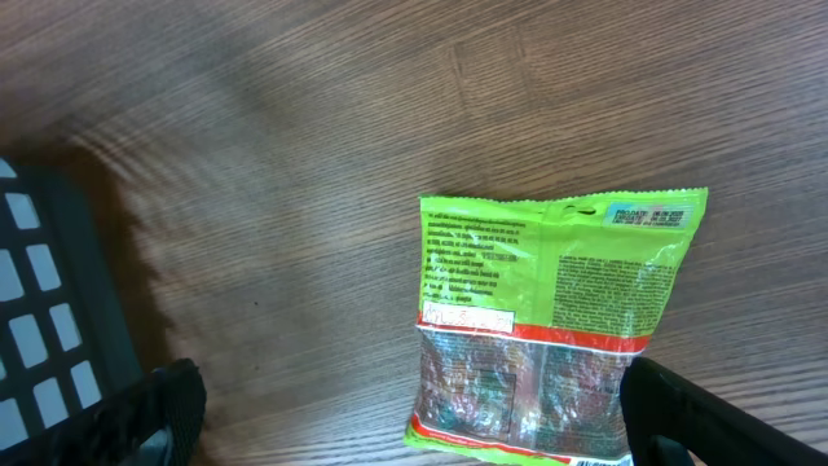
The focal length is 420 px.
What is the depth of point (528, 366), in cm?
22.7
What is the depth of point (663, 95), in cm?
22.7
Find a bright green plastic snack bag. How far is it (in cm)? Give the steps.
Pixel: (550, 272)
Edge pixels: (420, 314), (653, 329)
Size in the image = √((653 − 420)² + (329 − 314)²) = 233 px
True size ≈ 12.3 cm
Distance = focal length × true size ÷ size in the image = 420 × 12.3 ÷ 233 = 22.2 cm
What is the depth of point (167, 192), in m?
0.276
